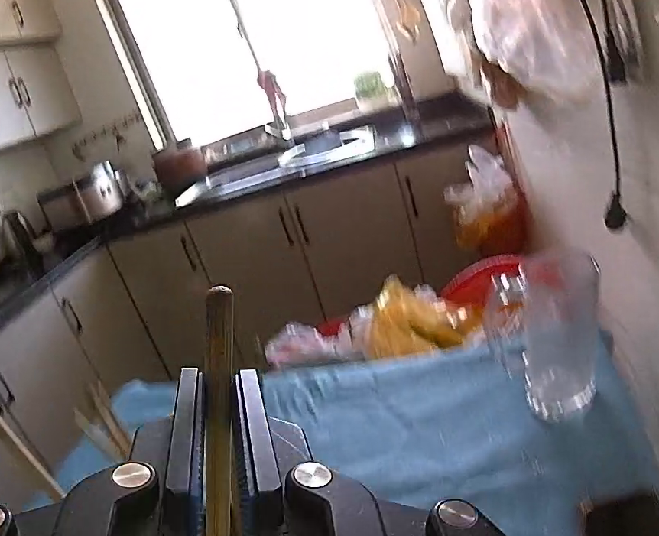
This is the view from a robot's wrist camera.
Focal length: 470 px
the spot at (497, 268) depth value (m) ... 0.95
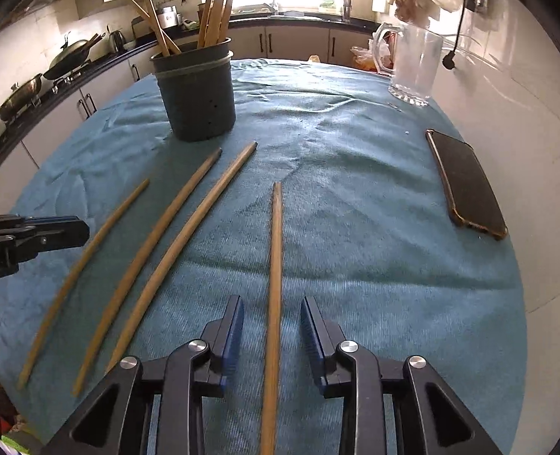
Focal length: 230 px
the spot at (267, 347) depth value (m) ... 0.11
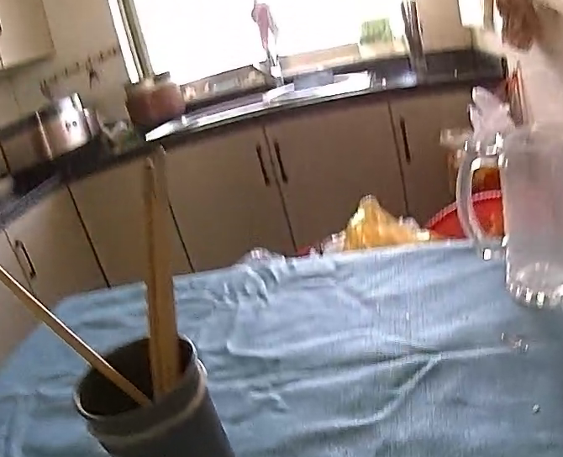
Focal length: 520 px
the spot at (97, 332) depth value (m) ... 0.59
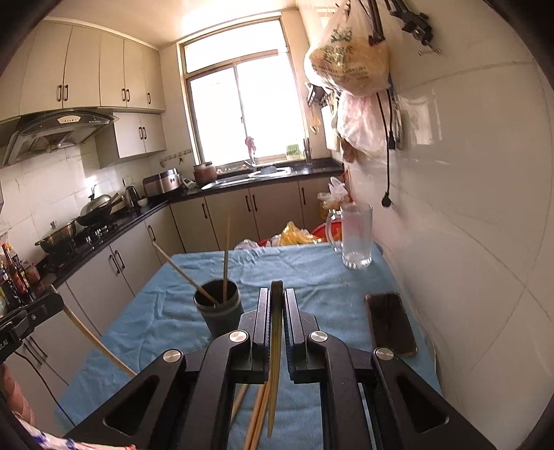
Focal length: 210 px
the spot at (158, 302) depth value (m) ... 0.49
